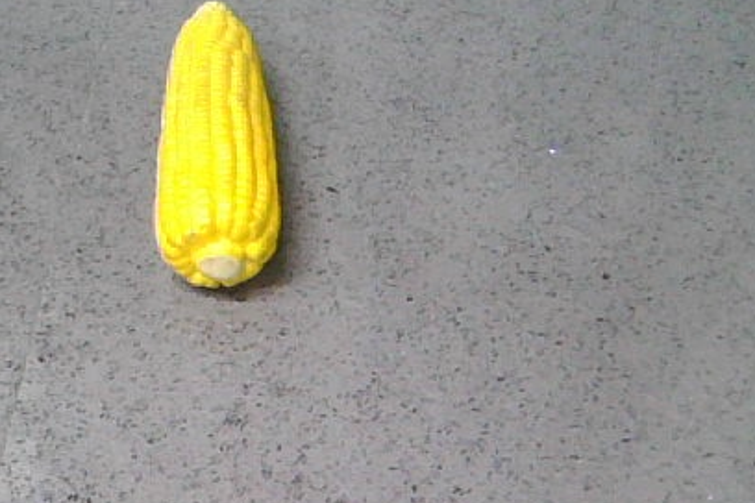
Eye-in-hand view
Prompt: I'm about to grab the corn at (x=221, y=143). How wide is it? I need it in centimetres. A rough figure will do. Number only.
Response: 5

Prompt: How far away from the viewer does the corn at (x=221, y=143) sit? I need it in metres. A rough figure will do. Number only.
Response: 0.38

